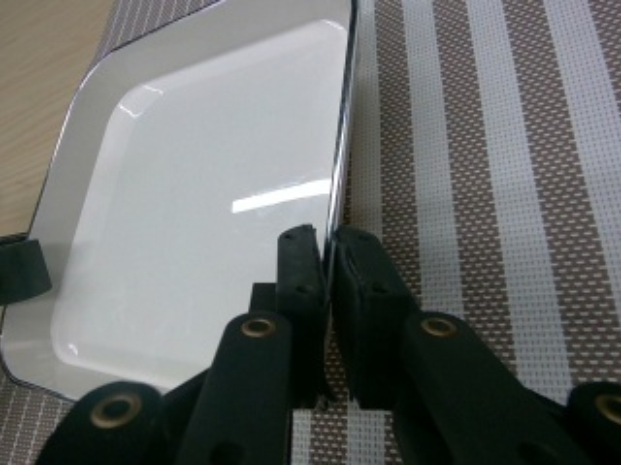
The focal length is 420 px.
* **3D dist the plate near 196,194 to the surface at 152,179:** 3 cm
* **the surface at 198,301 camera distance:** 15 cm
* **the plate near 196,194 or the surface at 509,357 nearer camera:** the surface at 509,357
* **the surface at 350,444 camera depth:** 12 cm
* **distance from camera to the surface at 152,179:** 19 cm
